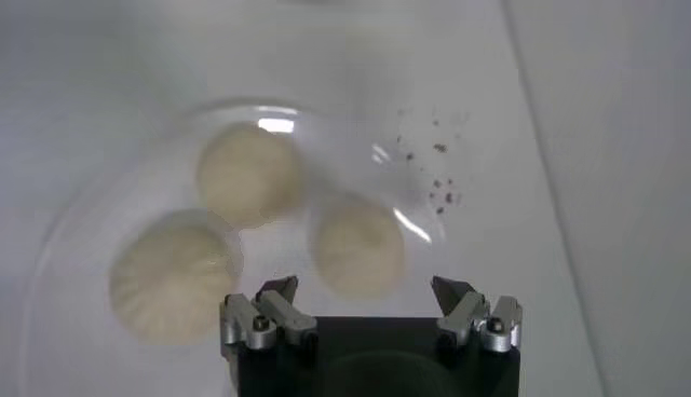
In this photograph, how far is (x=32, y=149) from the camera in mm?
248

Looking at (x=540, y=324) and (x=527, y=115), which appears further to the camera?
(x=527, y=115)

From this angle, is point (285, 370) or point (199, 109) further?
point (199, 109)

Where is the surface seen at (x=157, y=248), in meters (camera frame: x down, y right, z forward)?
(0.035, -0.140, 0.256)

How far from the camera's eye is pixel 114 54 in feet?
0.903

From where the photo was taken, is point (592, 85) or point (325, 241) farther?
point (592, 85)

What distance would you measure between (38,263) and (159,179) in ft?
0.301

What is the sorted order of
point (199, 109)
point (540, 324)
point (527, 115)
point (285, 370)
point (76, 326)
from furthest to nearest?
point (527, 115) → point (540, 324) → point (199, 109) → point (76, 326) → point (285, 370)

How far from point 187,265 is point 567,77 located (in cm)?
43.8

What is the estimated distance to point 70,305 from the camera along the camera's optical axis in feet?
0.750

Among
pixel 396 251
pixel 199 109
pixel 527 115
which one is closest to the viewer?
pixel 199 109

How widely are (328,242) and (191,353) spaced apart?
0.130 m

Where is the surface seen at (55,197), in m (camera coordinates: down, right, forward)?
(-0.001, -0.207, 0.246)

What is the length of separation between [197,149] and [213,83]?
6.3 centimetres

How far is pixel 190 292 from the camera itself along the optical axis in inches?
10.20

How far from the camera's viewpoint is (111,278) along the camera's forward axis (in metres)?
0.242

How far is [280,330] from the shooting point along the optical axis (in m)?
0.151

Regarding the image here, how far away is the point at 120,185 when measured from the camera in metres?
0.248

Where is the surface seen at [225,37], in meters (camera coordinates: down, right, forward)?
(-0.141, -0.108, 0.305)

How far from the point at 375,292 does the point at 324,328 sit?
0.151 meters

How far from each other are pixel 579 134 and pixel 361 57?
10.14 inches

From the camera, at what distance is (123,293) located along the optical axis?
0.799 ft

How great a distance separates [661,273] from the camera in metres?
0.311
